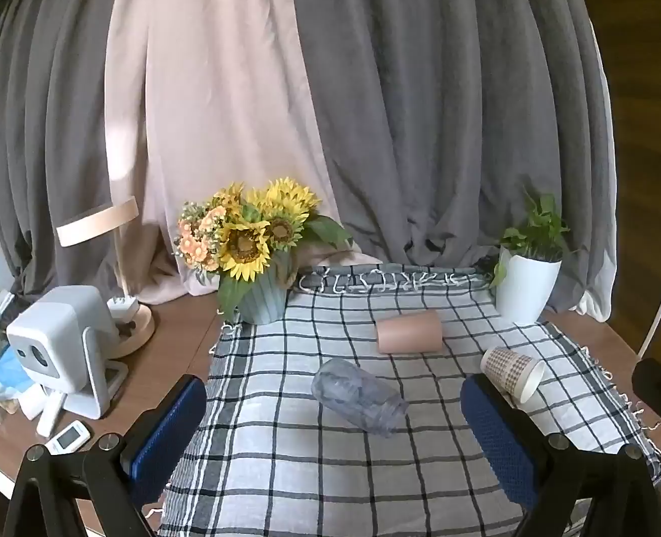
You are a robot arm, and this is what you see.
How far does point x=277, y=63 lie from the point of view of this shot? Give it in inches. Just the number. Answer: 20.2
How far does point x=218, y=223 lie from the point of view of this shot? Give it in inches. Just the number. Answer: 17.9
How far does point x=455, y=166 lie from the point of view of this shot? Give it in inches. Just the number. Answer: 23.0
How far does point x=336, y=347 lie from the point of view of this shot? Give it in inches. Just the number. Answer: 21.3
